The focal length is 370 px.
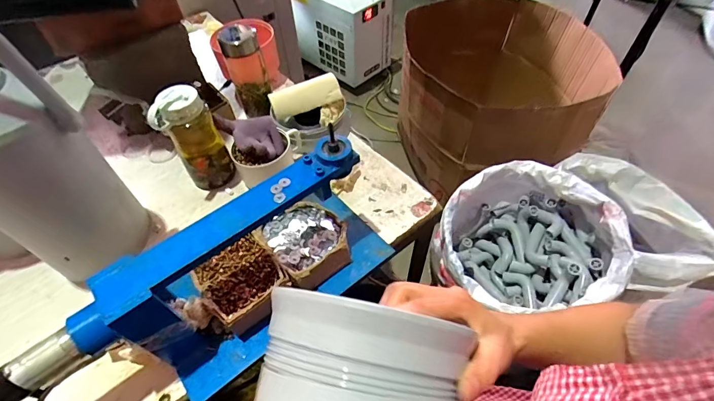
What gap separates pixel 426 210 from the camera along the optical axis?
0.662 m

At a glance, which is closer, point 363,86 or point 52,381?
point 52,381

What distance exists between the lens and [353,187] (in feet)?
2.314

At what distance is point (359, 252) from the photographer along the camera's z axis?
23.53 inches

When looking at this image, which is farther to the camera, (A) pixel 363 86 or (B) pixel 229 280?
(A) pixel 363 86

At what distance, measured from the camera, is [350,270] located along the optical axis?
58.6cm

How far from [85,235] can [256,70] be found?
43.3cm

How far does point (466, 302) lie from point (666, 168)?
5.888ft

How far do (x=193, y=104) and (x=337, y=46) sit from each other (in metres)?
1.454

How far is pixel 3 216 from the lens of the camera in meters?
0.477

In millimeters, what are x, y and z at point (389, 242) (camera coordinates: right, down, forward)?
(55, 72, 629)

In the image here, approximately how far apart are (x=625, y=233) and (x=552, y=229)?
0.148 m

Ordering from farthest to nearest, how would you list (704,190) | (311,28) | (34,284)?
(311,28)
(704,190)
(34,284)

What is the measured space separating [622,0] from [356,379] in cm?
246.8

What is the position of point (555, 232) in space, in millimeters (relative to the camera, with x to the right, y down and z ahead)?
(445, 71, 832)

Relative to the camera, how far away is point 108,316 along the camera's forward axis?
386 millimetres

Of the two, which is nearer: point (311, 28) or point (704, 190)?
point (704, 190)

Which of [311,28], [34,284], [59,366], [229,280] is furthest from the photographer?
[311,28]

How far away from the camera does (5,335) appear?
1.809 feet

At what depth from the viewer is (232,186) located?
2.402 ft

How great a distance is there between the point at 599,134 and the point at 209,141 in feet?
5.091

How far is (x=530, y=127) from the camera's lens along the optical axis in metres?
1.040

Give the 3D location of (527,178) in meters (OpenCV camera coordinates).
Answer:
(0.405, -0.052, 0.883)
